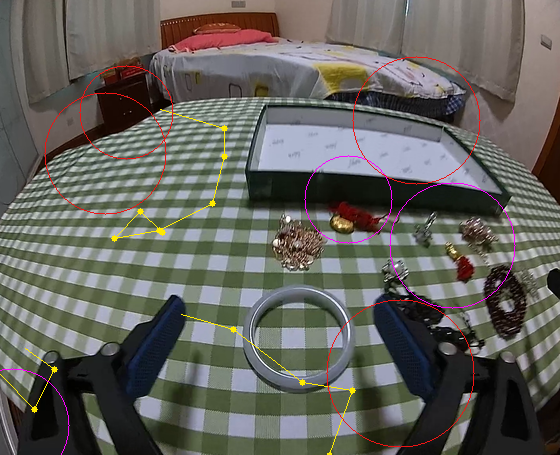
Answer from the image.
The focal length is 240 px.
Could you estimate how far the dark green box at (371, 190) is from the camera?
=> about 22.1cm
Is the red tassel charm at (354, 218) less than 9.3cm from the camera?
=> no
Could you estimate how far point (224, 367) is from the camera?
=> about 12.8cm
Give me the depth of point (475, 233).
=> about 19.5cm
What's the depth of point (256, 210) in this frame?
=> about 22.9cm
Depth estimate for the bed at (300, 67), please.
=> about 56.9cm
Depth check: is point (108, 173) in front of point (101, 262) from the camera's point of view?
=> no
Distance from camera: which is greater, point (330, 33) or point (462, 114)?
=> point (330, 33)
